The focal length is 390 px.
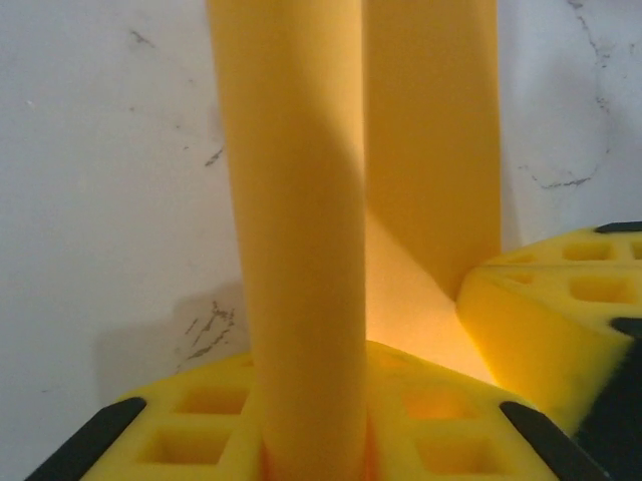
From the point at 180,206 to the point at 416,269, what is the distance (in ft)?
0.188

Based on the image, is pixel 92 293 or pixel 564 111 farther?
pixel 564 111

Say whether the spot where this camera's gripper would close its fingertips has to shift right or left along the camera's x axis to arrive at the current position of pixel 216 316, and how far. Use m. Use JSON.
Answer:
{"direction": "left", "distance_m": 0.023}

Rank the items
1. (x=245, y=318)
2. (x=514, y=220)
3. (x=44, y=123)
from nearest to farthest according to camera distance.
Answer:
(x=44, y=123)
(x=245, y=318)
(x=514, y=220)

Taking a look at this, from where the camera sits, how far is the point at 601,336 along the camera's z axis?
0.065 metres

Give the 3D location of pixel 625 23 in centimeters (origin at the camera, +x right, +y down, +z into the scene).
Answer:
(8.2, -5.8, 10.5)

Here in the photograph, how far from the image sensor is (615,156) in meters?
0.116

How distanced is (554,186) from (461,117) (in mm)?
39

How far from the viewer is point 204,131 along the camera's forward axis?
2.88 inches

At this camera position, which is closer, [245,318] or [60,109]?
[60,109]

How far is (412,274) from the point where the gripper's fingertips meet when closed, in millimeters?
30

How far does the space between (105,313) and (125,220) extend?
0.060 ft

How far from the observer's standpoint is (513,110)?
9.8 cm

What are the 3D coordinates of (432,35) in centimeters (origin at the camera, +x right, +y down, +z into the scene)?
(2.5, -4.4, 8.5)

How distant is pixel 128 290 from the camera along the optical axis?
0.246ft

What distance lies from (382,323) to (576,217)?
6.9 centimetres

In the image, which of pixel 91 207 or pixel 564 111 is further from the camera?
pixel 564 111

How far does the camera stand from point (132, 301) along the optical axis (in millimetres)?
76

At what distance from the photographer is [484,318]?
0.094m

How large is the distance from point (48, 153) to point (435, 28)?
0.262 ft

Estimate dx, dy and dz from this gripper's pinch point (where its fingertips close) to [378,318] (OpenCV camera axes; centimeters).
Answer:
(1.4, -1.0, 0.1)

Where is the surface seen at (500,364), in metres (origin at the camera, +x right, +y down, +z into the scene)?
(0.041, 0.029, 0.090)

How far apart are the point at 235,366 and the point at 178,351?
1.5 centimetres

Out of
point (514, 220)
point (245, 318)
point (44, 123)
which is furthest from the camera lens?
point (514, 220)

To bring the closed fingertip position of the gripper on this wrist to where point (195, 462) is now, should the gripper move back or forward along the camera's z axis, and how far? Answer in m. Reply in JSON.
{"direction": "back", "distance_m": 0.035}

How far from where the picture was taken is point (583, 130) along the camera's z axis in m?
0.109

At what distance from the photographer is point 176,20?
67mm
